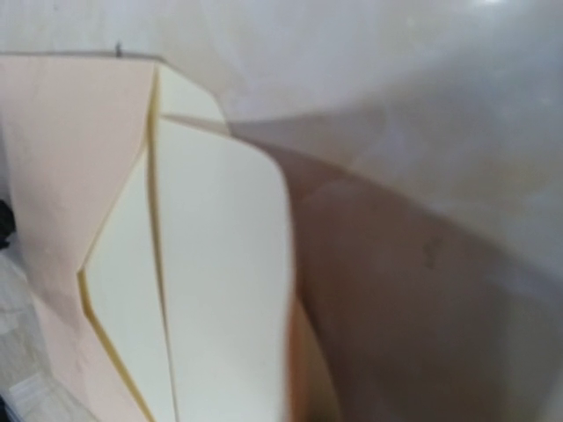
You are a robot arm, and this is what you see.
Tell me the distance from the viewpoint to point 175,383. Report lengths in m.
0.132m

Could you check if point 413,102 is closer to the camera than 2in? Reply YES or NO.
NO

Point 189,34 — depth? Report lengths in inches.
3.5in

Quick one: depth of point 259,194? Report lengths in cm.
8.7cm

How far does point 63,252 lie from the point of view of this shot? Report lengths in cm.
16.0cm

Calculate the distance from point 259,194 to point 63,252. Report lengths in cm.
10.8cm

